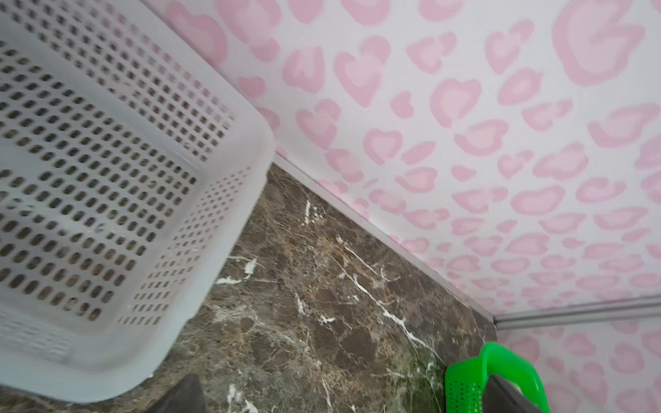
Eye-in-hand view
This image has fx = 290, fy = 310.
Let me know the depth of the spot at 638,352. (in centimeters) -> Depth: 56.4 centimeters.
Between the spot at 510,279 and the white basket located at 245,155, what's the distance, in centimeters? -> I'd say 62.1 centimeters.
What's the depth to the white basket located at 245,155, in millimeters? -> 330 millimeters or so.
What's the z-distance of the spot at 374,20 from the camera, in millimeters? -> 319 millimeters or so.
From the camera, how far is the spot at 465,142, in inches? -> 15.9 inches, roughly.
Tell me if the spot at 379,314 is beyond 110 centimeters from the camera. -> no
